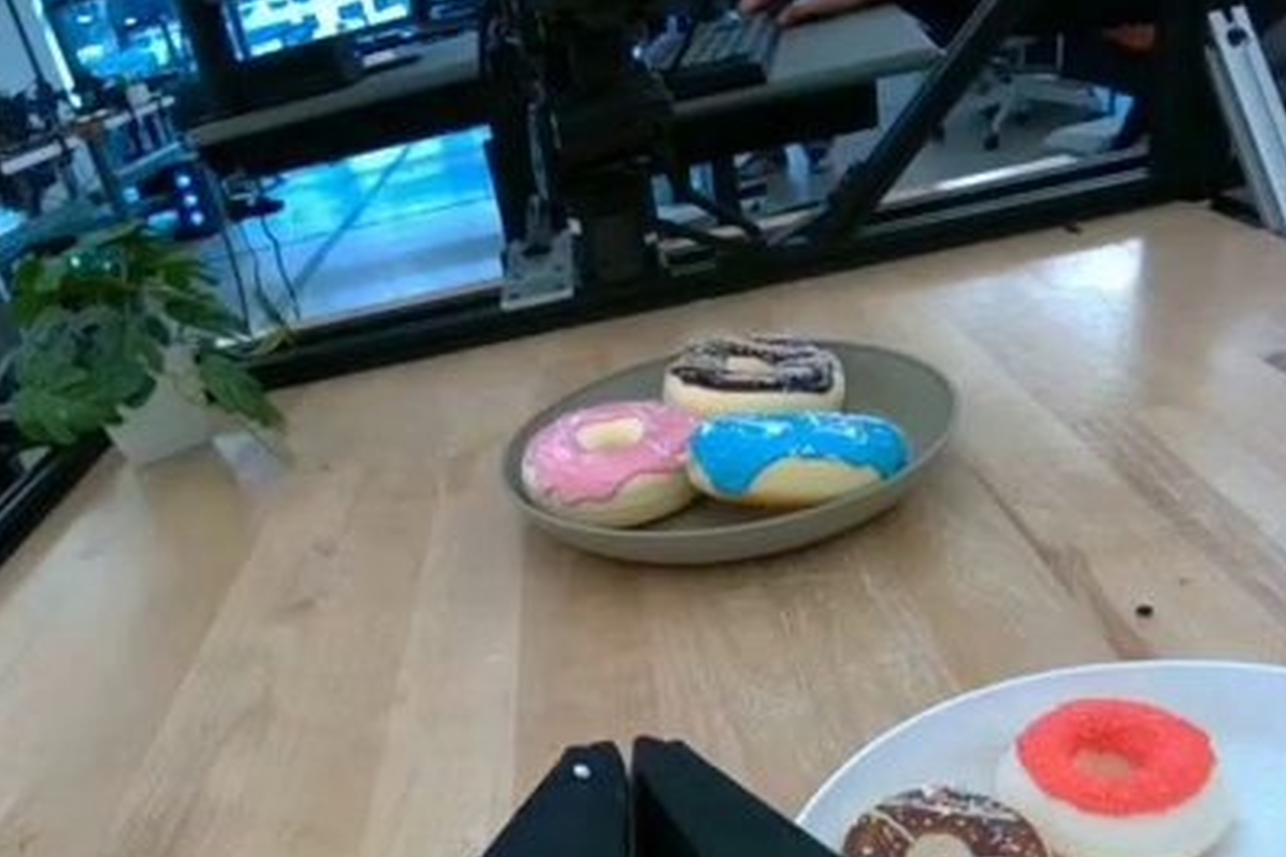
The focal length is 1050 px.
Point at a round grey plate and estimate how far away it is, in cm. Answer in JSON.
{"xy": [900, 391], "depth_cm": 46.1}
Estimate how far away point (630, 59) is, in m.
0.628
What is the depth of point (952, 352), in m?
0.528
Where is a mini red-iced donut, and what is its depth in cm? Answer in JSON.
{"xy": [1107, 771], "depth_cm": 24.8}
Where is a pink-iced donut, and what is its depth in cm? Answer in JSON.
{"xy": [607, 459], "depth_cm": 42.8}
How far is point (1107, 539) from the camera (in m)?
0.367
